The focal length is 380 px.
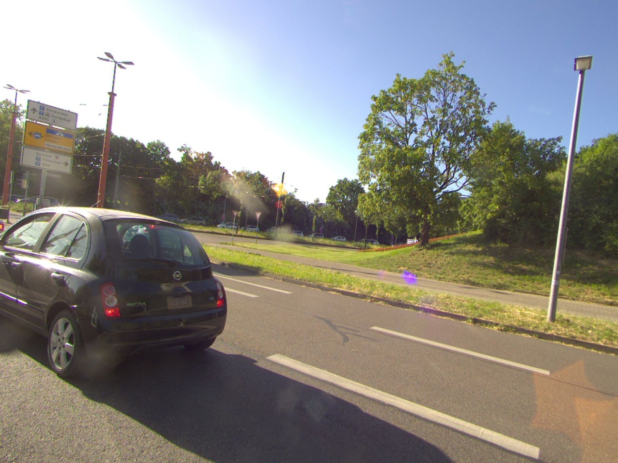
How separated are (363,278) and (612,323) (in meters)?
8.20

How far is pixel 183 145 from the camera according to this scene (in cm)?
7674

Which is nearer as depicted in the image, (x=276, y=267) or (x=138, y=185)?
(x=276, y=267)

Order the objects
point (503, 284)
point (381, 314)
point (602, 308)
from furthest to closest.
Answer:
point (503, 284)
point (602, 308)
point (381, 314)

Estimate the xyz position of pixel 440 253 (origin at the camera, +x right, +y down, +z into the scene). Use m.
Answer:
(7.78, 1.25, 21.99)

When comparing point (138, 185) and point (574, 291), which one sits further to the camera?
point (138, 185)

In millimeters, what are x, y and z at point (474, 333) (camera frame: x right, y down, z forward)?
(3473, 2072, 7778)

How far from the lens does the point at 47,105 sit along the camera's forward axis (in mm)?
20972

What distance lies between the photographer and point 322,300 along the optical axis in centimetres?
970

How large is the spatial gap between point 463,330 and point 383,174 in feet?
43.6

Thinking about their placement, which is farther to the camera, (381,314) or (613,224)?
(613,224)

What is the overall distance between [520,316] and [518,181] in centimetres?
1249

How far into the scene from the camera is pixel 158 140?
77381 millimetres

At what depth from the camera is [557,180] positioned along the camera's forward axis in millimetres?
20219

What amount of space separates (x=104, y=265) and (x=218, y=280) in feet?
4.22

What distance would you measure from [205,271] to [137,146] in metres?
74.1

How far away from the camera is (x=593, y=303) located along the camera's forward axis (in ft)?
43.1

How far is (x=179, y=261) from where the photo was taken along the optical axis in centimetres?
412

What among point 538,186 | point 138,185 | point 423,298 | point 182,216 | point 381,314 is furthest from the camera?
point 182,216

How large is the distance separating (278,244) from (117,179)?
127 ft

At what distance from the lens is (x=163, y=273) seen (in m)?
3.85

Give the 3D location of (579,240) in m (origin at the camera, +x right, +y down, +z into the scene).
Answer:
(13.27, 0.45, 18.00)

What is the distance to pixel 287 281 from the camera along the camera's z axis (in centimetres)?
1244
